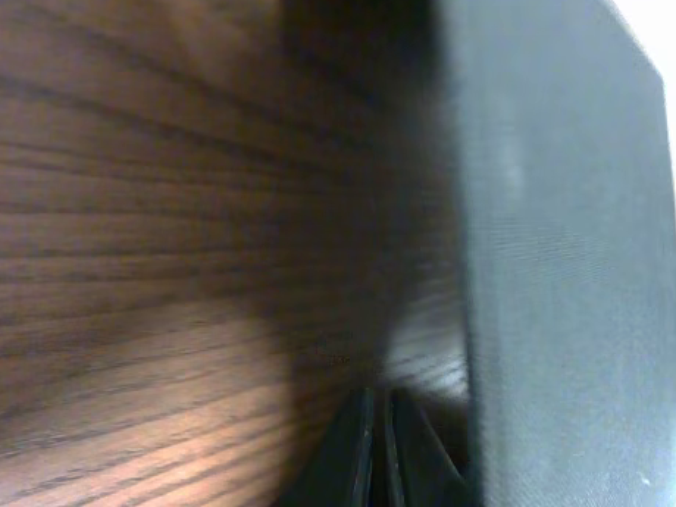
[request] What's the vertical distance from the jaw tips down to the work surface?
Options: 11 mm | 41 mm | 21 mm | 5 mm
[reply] 41 mm
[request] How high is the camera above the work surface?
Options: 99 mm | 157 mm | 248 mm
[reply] 99 mm
